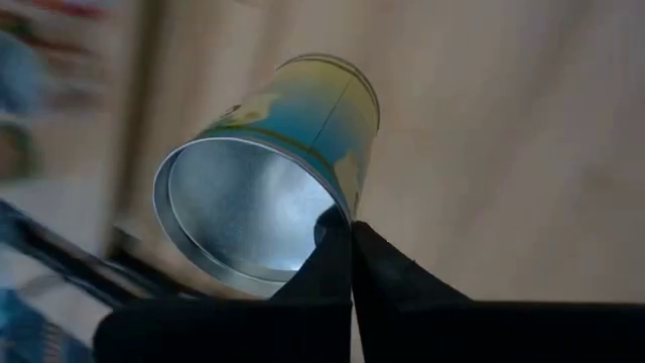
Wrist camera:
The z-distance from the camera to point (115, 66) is 290mm.
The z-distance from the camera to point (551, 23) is 220mm.
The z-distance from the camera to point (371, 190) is 285mm.
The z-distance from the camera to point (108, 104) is 299mm.
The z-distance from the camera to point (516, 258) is 260mm.
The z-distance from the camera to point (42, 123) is 333mm.
